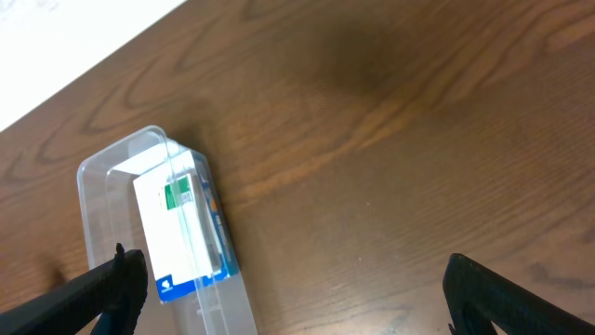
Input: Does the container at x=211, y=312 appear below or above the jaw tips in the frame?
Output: Below.
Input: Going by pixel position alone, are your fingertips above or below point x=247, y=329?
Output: Above.
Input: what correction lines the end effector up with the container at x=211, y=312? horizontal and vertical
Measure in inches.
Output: 3.4 inches to the left and 7.6 inches down.
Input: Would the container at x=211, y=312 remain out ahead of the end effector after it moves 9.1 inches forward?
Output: No
